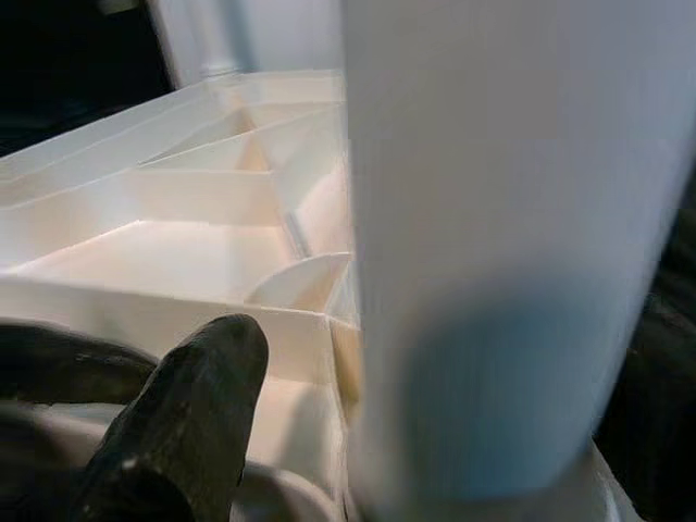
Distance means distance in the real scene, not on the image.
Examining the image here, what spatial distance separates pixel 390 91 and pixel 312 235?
0.684 ft

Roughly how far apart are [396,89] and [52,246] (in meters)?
0.294

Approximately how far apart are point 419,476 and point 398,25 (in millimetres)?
63

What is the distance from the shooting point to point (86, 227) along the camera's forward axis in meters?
0.297

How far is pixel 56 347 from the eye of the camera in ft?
0.444

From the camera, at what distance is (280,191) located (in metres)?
0.296

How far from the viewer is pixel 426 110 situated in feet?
0.188

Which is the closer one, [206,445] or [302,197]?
[206,445]

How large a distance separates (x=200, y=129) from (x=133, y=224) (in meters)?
0.139

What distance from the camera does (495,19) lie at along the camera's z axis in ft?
0.167

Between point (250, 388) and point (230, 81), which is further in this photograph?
point (230, 81)

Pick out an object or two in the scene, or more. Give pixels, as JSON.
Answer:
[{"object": "leg", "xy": [501, 238]}]

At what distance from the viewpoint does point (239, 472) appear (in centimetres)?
7.1

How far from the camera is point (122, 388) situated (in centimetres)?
14.0

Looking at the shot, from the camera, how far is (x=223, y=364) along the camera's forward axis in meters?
0.076

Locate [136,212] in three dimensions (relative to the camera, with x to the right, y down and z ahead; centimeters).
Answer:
(-15.0, -3.0, 31.6)

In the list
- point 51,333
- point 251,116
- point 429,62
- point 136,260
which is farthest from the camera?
point 251,116

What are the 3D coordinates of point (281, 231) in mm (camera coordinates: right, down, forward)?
(-41, -15, 278)
